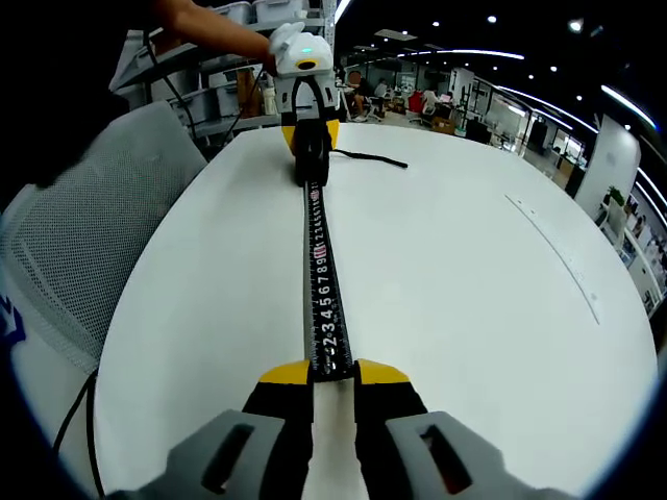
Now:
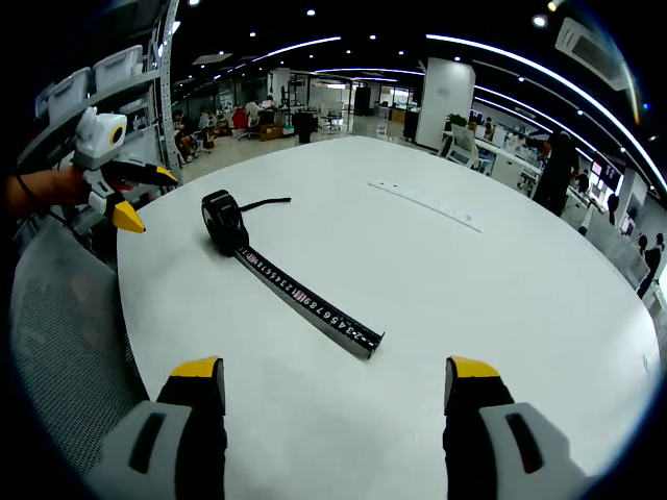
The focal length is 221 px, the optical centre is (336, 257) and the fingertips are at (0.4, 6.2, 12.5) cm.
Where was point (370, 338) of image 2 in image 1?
[336, 344]
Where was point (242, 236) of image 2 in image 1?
[321, 170]
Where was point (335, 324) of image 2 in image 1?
[320, 306]
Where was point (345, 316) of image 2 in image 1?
[339, 306]
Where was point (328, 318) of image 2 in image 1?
[322, 294]
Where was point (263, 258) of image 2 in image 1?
[321, 198]
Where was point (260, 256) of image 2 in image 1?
[321, 195]
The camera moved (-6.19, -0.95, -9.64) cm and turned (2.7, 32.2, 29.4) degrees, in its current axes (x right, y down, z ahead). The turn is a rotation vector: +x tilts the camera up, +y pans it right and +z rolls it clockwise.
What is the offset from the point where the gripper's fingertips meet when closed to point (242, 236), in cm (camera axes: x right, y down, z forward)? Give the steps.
Same point in image 1: (321, 170)
Lens distortion: small
Corrected for the turn = (321, 170) rotated by (-2.7, -32.2, -29.4) degrees = (127, 219)
Parallax in x = 127 − 242 = -115 px
Pixels from centre = 127 − 336 = -209 px
Depth = (focal length × move right − pixels from centre × move ahead) / parallax = (221 × (-6.19) − (-209) × (-9.64)) / (-115) = (-1367.99 − 2014.76) / (-115) = -3382.75 / (-115) = 29.4 cm
Right of the camera ≈ -13.4 cm
Down from the camera ≈ -2.9 cm
From the fingertips = (right, down, depth) − fingertips = (-13.4, -2.9, 29.4) − (0.4, 6.2, 12.5) = (-13.8, -9.1, 16.9) cm
Between the fingers? no
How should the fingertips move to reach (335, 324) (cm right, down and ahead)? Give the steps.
Same point in image 1: (320, 306)
Lens distortion: small
Corrected for the turn = (320, 306) rotated by (-2.7, -32.2, -29.4) degrees = (218, 365)
Parallax in x = 218 − 335 = -117 px
Pixels from centre = 218 − 336 = -118 px
Depth = (focal length × move right − pixels from centre × move ahead) / parallax = (221 × (-6.19) − (-118) × (-9.64)) / (-117) = (-1367.99 − 1137.52) / (-117) = -2505.51 / (-117) = 21.4 cm
Right of the camera ≈ -0.1 cm
Down from the camera ≈ 6.8 cm
From the fingertips = (right, down, depth) − fingertips = (-0.1, 6.8, 21.4) − (0.4, 6.2, 12.5) = (-0.5, 0.6, 8.9) cm
Between the fingers? no
